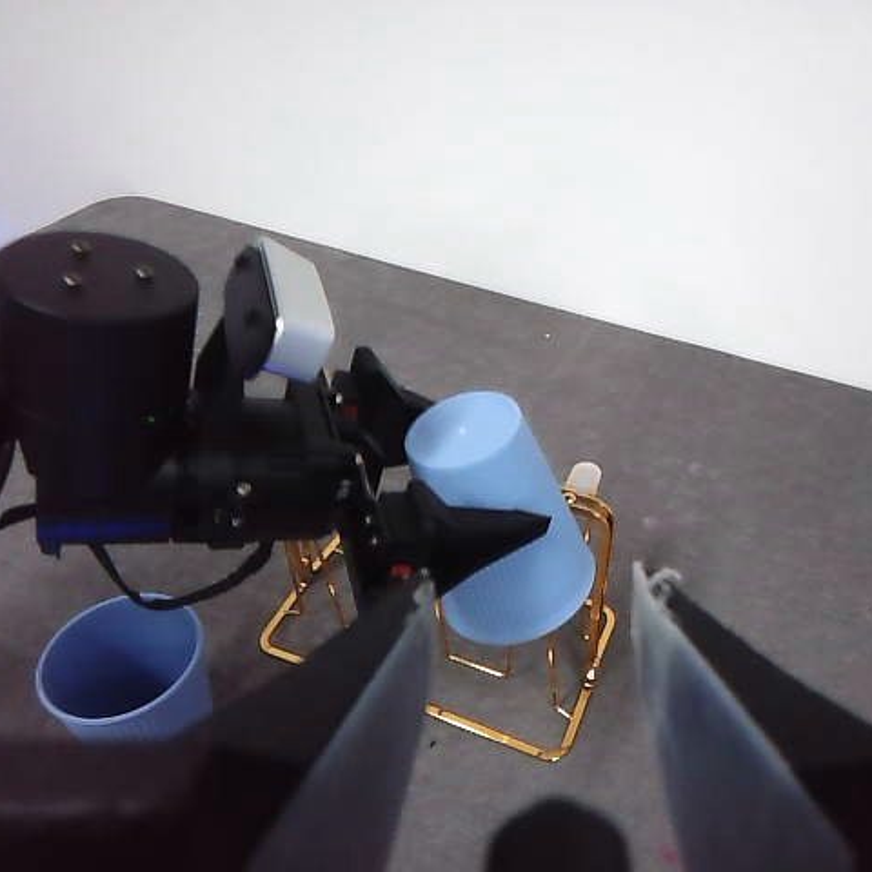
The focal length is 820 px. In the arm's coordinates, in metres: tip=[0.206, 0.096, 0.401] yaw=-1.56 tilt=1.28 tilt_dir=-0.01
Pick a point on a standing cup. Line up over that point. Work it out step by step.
Standing cup: pixel (120, 663)
Spot straight below the gripper: below the image
Gap right in the image ≈ -0.224 m
Gap up in the image ≈ 0.211 m
Image right, in the arm's axes = (cos(yaw), sin(yaw)) = (cos(-1.56), sin(-1.56)) = (0.011, -1.000)
Image up, in the arm's axes = (-sin(yaw), cos(yaw)) = (1.000, 0.011)
Move = gap right × image right + gap up × image up = -0.224 × (0.011, -1.000) + 0.211 × (1.000, 0.011) = (0.209, 0.226) m
Goal = tip + move = (0.206, 0.096) + (0.209, 0.226) = (0.415, 0.322) m
Length of the move = √(0.209² + 0.226²) = 0.308 m
Lined up already (within 0.02 m)? 0.308 ≥ 0.02, so no
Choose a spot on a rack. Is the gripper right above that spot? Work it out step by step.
Rack: pixel (569, 714)
Spot straight below the gripper: below the image
Gap right in the image ≈ 0.048 m
Gap up in the image ≈ 0.224 m
Image right, in the arm's axes = (cos(yaw), sin(yaw)) = (cos(-1.56), sin(-1.56)) = (0.011, -1.000)
Image up, in the arm's axes = (-sin(yaw), cos(yaw)) = (1.000, 0.011)
Move = gap right × image right + gap up × image up = 0.048 × (0.011, -1.000) + 0.224 × (1.000, 0.011) = (0.225, -0.046) m
Goal = tip + move = (0.206, 0.096) + (0.225, -0.046) = (0.431, 0.050) m
Length of the move = √(0.225² + (-0.046)²) = 0.230 m
Lined up (within 0.02 m)? 0.230 ≥ 0.02, so no
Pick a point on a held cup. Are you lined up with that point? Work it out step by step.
Held cup: pixel (525, 578)
Spot straight below the gripper: below the image
Gap right in the image ≈ 0.007 m
Gap up in the image ≈ 0.174 m
Image right, in the arm's axes = (cos(yaw), sin(yaw)) = (cos(-1.56), sin(-1.56)) = (0.011, -1.000)
Image up, in the arm's axes = (-sin(yaw), cos(yaw)) = (1.000, 0.011)
Move = gap right × image right + gap up × image up = 0.007 × (0.011, -1.000) + 0.174 × (1.000, 0.011) = (0.174, -0.005) m
Goal = tip + move = (0.206, 0.096) + (0.174, -0.005) = (0.380, 0.091) m
Length of the move = √(0.174² + (-0.005)²) = 0.174 m
Lined up (within 0.02 m)? 0.174 ≥ 0.02, so no
